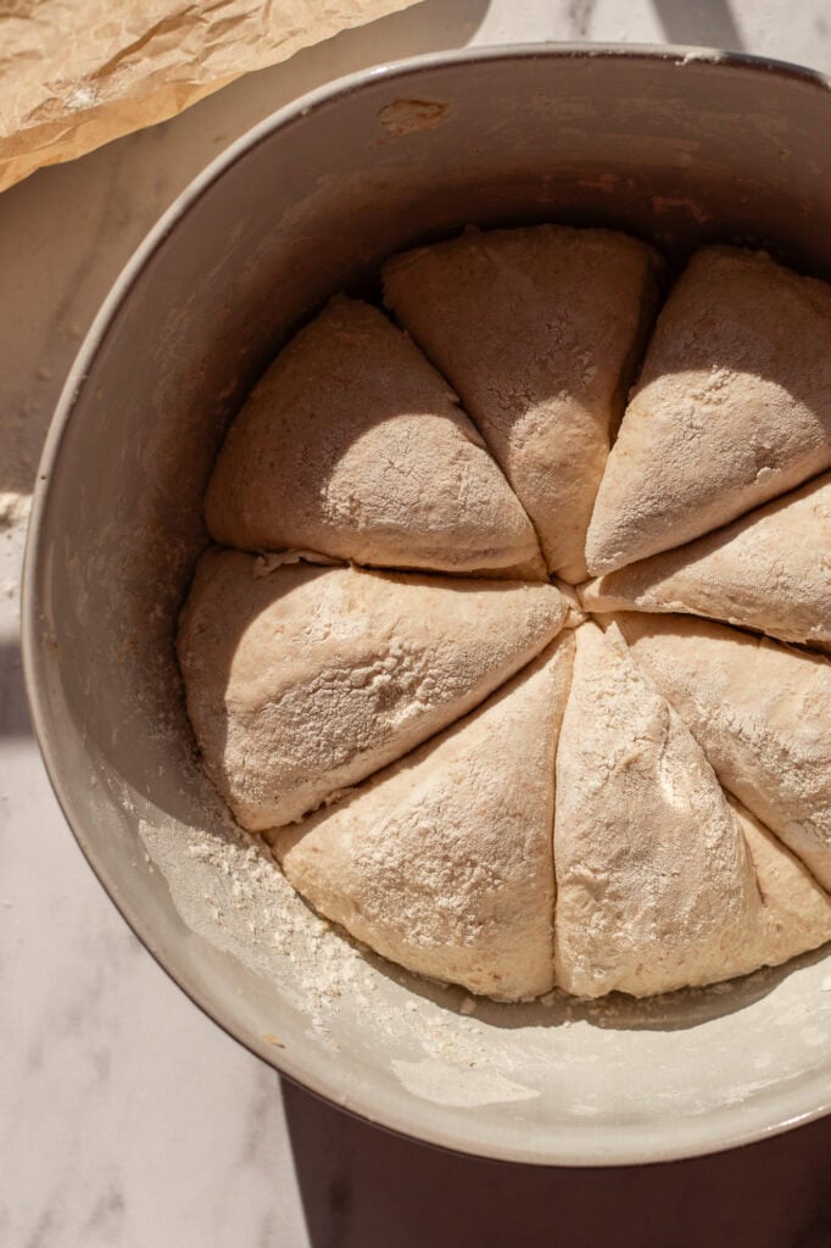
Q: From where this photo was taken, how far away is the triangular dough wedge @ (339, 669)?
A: 40.3 cm
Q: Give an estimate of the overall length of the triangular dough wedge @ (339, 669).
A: 9.0 cm
